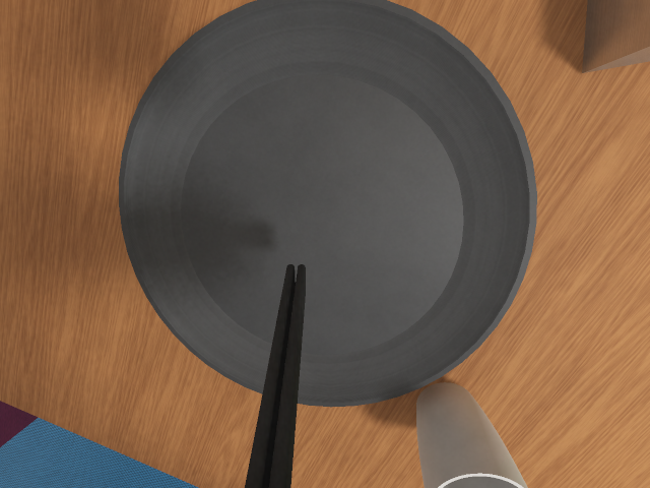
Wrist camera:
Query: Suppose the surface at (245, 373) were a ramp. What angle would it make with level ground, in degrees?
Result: 33°.
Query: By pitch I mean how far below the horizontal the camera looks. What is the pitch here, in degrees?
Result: 72°.
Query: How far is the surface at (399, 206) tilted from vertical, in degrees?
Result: 90°.
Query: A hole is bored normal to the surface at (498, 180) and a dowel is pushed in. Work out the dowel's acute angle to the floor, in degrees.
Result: 63°.
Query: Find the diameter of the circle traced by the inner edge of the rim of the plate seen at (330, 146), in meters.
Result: 0.206 m.
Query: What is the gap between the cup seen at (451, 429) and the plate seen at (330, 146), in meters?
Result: 0.013 m.
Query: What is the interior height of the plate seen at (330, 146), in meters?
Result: 0.013 m.
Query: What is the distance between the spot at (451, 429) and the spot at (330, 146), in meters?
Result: 0.156 m.
